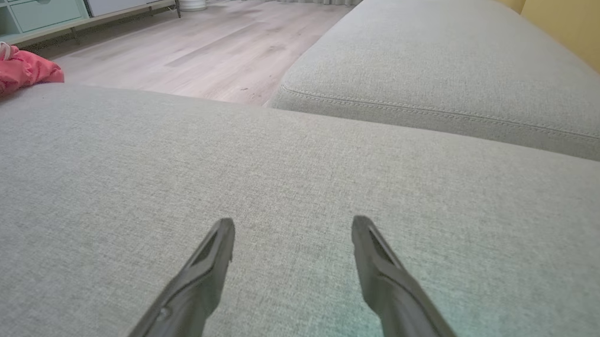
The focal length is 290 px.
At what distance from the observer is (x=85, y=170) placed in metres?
0.193

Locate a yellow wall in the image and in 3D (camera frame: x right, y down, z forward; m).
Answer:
(590,13), at (0.641, -0.343, 0.666)

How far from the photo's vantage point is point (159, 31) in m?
2.278

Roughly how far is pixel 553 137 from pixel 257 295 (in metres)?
0.426

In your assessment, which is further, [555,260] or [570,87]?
[570,87]

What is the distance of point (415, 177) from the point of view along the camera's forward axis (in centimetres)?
19.5

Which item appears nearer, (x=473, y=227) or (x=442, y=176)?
(x=473, y=227)

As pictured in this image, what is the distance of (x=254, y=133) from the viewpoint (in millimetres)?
245

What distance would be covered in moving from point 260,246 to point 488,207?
13.5 centimetres

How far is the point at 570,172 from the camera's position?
0.220 meters

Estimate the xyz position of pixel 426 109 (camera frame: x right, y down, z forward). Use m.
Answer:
(0.169, -0.078, 0.406)

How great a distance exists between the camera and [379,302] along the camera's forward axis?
0.257 feet

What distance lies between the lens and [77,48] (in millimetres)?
1909

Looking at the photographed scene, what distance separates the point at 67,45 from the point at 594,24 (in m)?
2.646

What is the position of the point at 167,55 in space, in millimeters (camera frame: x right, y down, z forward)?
(-778, -660, 1755)

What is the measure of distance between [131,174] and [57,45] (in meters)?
2.557

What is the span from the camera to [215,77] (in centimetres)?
146.7

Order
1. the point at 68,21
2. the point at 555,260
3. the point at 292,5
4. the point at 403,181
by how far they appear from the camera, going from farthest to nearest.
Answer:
the point at 292,5
the point at 68,21
the point at 403,181
the point at 555,260
